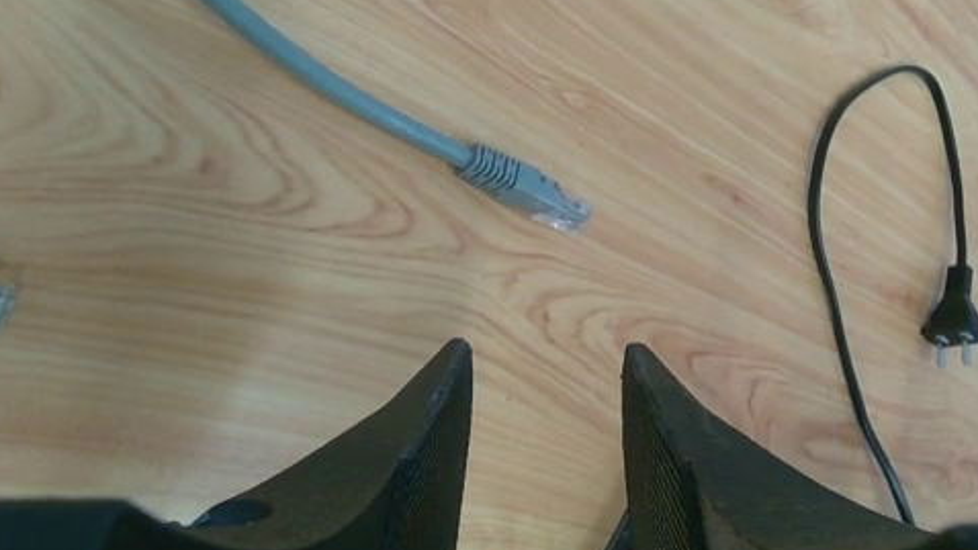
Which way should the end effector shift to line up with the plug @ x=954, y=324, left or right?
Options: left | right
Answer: right
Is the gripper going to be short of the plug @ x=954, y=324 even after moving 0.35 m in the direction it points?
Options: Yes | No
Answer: No
